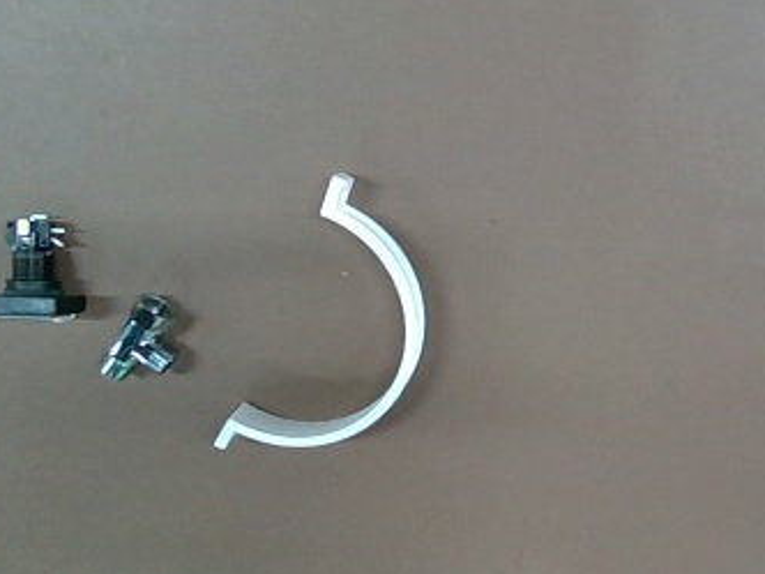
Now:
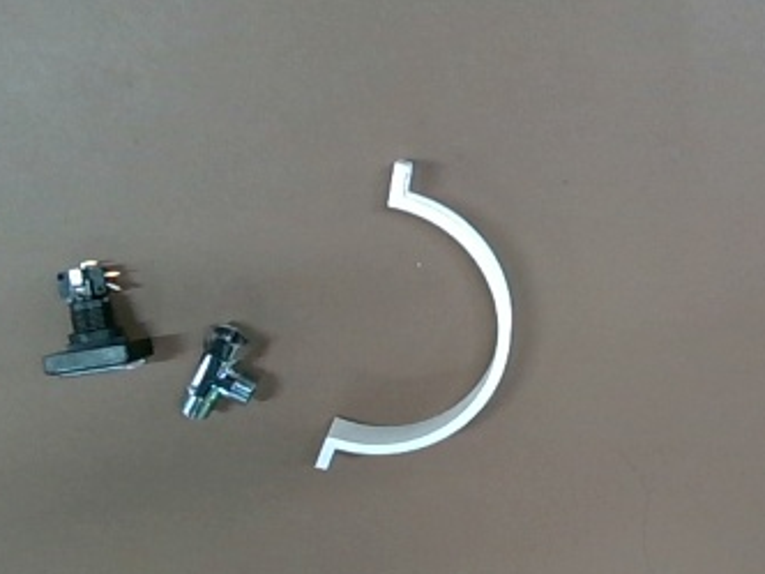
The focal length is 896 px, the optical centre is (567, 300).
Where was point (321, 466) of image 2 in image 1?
[219, 446]
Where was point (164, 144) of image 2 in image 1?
[127, 119]
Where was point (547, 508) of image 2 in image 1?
[428, 526]
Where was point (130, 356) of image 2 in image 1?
[59, 309]
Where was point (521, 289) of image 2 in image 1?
[437, 313]
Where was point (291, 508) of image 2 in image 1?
[187, 480]
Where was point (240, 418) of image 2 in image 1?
[153, 386]
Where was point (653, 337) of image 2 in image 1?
[553, 382]
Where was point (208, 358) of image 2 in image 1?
[132, 325]
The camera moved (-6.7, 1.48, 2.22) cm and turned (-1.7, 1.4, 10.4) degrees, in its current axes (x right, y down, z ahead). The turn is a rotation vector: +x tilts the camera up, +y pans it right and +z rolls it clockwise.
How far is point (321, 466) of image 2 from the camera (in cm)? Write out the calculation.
Match in image 1: (219, 446)
Lens distortion: small
Corrected for the turn = (219, 446) rotated by (1.7, -1.4, -10.4) degrees = (226, 483)
Parallax in x = 226 − 321 = -95 px
Pixels from centre = 226 − 567 = -341 px
Depth = (focal length × move right − pixels from centre × move ahead) ÷ parallax = (896 × (-6.7) − (-341) × 2.22) ÷ (-95) = (-6003.2 − (-757.02)) ÷ (-95) = -5246.18 ÷ (-95) = 55.2 cm
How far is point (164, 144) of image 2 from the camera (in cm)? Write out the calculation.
Match in image 1: (127, 119)
Lens distortion: small
Corrected for the turn = (127, 119) rotated by (1.7, -1.4, -10.4) degrees = (69, 175)
Parallax in x = 69 − 164 = -95 px
Pixels from centre = 69 − 567 = -498 px
Depth = (focal length × move right − pixels from centre × move ahead) ÷ parallax = (896 × (-6.7) − (-498) × 2.22) ÷ (-95) = (-6003.2 − (-1105.56)) ÷ (-95) = -4897.64 ÷ (-95) = 51.6 cm
